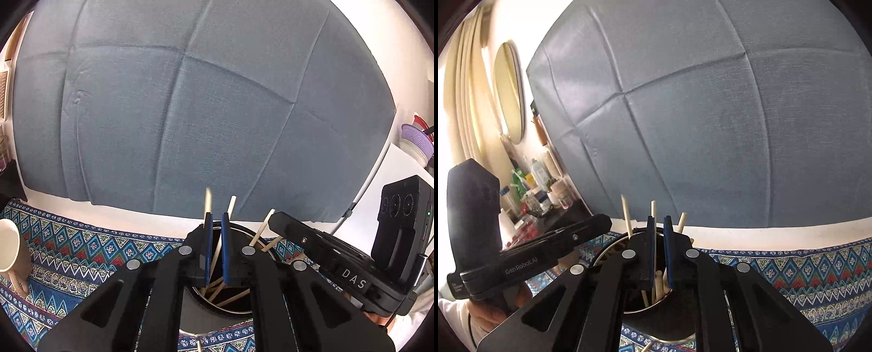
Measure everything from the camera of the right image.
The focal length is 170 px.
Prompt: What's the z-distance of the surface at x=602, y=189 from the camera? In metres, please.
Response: 0.461m

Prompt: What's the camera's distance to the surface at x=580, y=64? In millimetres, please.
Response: 262mm

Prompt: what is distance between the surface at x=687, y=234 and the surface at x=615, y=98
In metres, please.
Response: 0.318m

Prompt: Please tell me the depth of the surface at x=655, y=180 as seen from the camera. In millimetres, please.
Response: 334mm

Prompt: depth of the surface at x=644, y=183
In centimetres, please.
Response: 35.5cm

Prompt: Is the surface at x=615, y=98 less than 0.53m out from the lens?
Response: Yep

